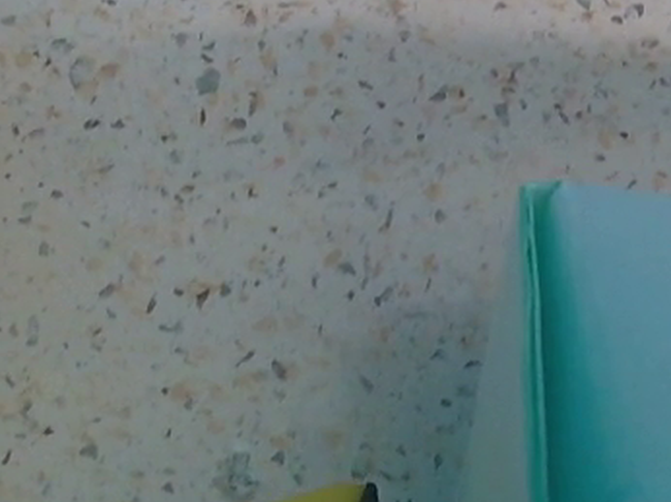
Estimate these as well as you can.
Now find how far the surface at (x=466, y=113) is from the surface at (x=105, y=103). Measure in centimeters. 6.6 cm
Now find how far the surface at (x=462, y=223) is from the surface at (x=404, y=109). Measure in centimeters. 2.4 cm
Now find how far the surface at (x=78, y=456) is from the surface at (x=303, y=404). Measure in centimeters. 3.9 cm
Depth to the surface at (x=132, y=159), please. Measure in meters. 0.142 m
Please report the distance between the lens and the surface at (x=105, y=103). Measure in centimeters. 14.4 cm
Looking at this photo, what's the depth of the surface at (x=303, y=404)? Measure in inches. 5.2 in
